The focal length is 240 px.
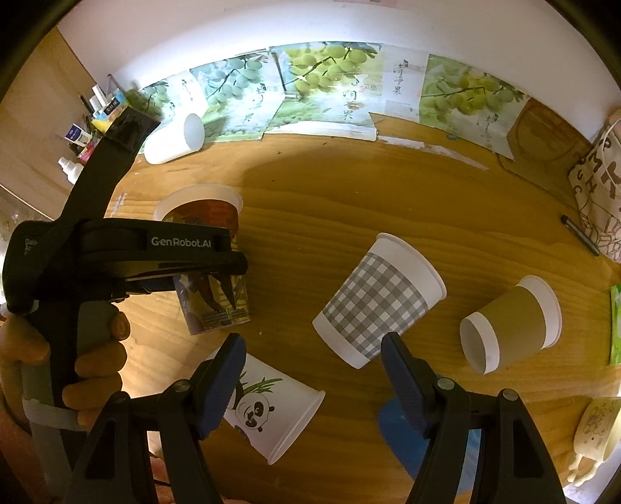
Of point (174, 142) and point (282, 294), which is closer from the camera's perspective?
point (282, 294)

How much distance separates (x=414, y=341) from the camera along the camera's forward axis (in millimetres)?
195

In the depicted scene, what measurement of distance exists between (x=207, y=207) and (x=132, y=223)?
0.338 feet

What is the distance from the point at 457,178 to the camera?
0.24 m

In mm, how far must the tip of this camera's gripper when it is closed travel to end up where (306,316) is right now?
85

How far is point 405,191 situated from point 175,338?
0.30 meters

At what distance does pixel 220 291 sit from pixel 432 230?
206mm

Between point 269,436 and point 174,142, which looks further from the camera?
point 174,142

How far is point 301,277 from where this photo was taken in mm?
224

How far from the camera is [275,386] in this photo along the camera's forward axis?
0.485 ft

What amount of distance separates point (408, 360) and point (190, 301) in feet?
0.50

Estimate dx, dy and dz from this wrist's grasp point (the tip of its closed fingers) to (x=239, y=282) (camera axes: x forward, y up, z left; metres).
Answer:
(0.051, 0.030, 0.059)

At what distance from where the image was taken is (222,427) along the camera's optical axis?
191 mm

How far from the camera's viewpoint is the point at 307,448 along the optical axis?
0.583 ft

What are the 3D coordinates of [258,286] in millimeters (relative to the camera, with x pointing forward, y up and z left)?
(227, -12, 54)

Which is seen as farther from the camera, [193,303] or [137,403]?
[193,303]

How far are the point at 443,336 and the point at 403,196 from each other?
15.0 centimetres

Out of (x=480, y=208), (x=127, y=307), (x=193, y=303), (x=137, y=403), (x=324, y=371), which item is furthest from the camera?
(x=127, y=307)

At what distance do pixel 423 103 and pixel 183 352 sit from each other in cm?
45.0

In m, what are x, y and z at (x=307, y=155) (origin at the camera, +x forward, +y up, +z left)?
(0.266, 0.144, 0.008)

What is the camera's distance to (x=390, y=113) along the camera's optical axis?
274mm

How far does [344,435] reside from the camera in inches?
7.01

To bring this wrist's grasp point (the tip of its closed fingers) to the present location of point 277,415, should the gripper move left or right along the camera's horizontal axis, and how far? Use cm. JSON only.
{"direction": "left", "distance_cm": 2.4}

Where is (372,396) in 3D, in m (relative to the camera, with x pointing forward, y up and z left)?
(0.186, -0.107, -0.050)

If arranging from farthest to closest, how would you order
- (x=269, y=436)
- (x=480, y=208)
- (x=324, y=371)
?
(x=480, y=208) > (x=324, y=371) > (x=269, y=436)

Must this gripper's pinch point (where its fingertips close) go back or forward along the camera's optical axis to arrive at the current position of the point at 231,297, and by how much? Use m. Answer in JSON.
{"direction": "forward", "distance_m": 0.042}

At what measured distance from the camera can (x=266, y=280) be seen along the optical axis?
0.23m
